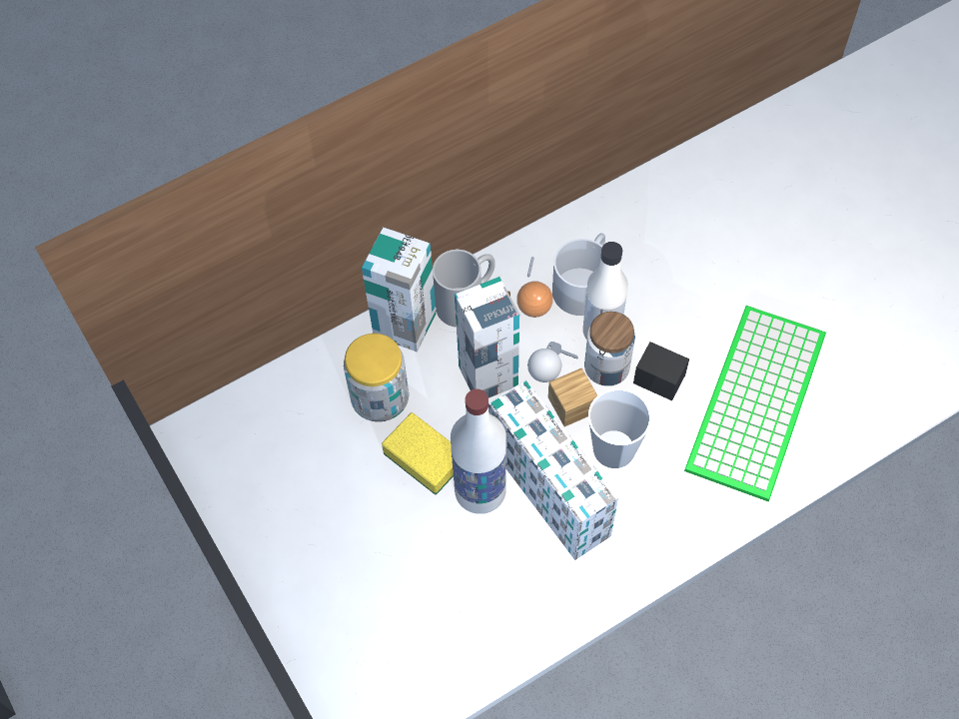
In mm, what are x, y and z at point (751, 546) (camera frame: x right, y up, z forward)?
(556, -383, 2815)

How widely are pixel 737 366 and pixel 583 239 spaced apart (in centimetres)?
30.7

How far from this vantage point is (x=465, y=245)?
2.77 metres

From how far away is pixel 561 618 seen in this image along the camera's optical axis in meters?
1.94

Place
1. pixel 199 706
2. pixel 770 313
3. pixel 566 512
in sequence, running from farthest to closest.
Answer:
pixel 199 706 > pixel 770 313 > pixel 566 512

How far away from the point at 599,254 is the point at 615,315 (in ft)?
0.50

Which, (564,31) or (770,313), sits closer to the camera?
(770,313)

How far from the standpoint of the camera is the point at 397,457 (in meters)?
2.03

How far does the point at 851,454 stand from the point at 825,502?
2.746ft

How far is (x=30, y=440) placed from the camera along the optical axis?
9.691ft

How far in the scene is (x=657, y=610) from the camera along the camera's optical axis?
9.039 ft

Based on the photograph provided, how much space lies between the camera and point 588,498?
6.122 feet

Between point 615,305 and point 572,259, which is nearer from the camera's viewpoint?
point 615,305

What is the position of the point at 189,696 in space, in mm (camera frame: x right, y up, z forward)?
(-566, -658, 2689)

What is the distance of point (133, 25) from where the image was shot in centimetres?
349.7

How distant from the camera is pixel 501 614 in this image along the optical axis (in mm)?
1945

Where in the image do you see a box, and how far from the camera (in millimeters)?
[660,370], 2061 millimeters

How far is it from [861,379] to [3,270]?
6.530ft

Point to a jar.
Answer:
(609, 349)
